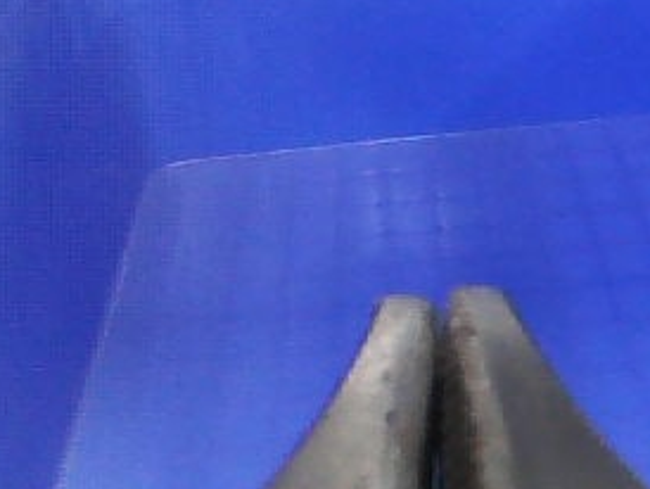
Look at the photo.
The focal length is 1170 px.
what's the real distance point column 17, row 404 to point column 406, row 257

Roughly 164 millimeters

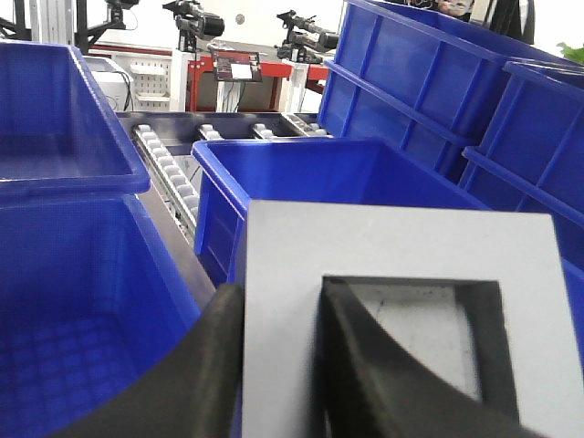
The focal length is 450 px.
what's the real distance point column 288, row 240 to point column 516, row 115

Roughly 744 millimeters

